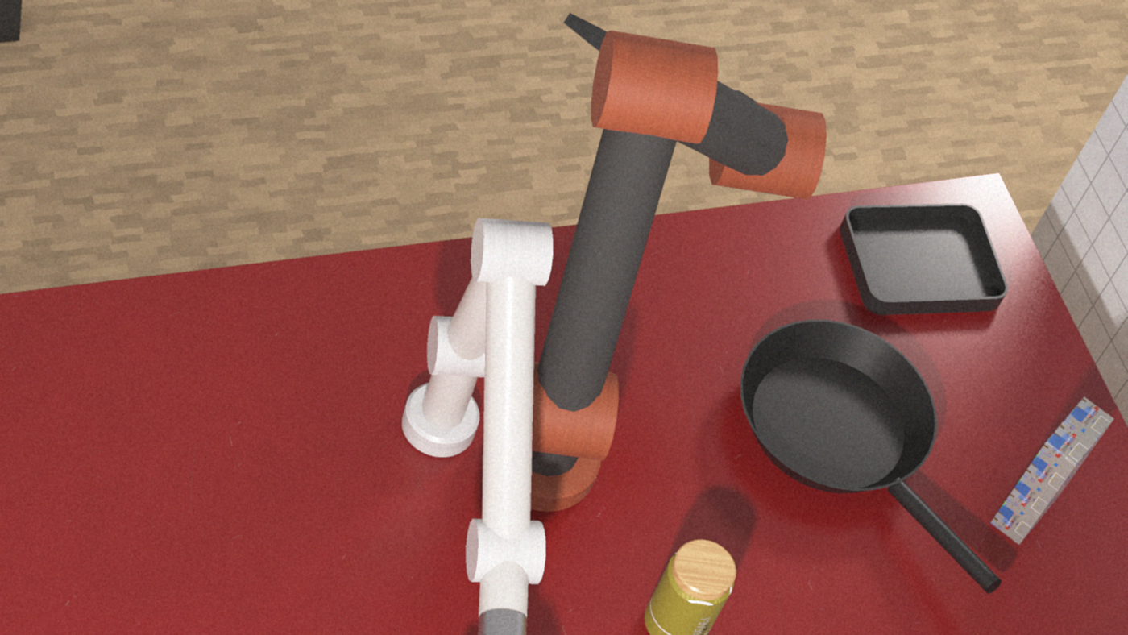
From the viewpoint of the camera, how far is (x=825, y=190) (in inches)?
167.05

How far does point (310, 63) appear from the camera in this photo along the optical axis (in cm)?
415.5

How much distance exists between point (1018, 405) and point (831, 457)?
27.1cm

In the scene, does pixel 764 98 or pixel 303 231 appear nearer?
pixel 303 231

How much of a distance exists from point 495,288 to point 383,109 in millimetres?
1762

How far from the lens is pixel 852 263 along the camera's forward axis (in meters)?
3.04

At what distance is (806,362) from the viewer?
2933mm

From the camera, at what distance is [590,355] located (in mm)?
2584

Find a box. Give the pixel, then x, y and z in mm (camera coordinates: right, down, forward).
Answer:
[1051, 470], at (546, 171, 2740)

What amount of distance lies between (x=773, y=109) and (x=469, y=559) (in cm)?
59.6

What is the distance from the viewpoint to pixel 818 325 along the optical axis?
2922 mm

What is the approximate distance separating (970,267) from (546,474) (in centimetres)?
68.9

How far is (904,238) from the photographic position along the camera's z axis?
10.123ft

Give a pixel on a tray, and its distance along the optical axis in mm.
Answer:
[922,259], 3072 mm

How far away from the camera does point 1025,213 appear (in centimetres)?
431.6

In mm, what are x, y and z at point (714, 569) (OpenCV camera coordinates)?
(159, 266, 2582)

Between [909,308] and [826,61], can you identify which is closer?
[909,308]

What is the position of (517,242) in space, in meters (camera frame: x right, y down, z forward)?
(-0.045, -0.074, 2.397)

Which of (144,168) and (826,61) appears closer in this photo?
(144,168)
